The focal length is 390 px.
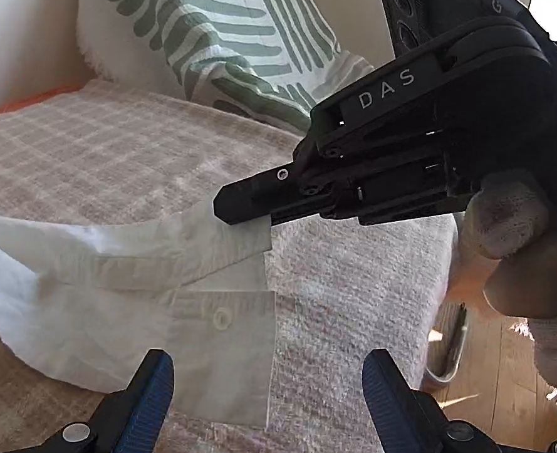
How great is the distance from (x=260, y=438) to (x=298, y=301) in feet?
0.336

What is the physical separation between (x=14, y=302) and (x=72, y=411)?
0.265 feet

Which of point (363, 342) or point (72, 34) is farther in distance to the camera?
point (72, 34)

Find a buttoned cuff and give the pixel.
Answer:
(223, 336)

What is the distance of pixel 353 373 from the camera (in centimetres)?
21.9

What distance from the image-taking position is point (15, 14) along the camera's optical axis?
1.419 ft

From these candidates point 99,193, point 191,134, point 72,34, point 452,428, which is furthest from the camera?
point 72,34

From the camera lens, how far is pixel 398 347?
233 mm

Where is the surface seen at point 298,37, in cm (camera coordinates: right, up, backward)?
(4.8, 44.3, -82.8)

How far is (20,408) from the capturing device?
0.508 feet

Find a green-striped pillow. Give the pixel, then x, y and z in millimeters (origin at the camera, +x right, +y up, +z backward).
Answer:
(201, 4), at (-127, 381, -569)

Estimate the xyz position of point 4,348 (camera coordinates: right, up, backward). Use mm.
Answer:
(-167, -71, -183)

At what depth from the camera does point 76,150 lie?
373mm

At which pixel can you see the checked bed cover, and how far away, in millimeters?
(38, 166), 334 millimeters

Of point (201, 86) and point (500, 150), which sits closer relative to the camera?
point (500, 150)

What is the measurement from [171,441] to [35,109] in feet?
1.651

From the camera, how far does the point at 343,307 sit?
0.840 feet

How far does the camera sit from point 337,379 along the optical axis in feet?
0.702

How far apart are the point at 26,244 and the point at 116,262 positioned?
7.2 cm

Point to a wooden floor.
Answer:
(483,367)

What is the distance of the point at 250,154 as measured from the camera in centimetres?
41.3
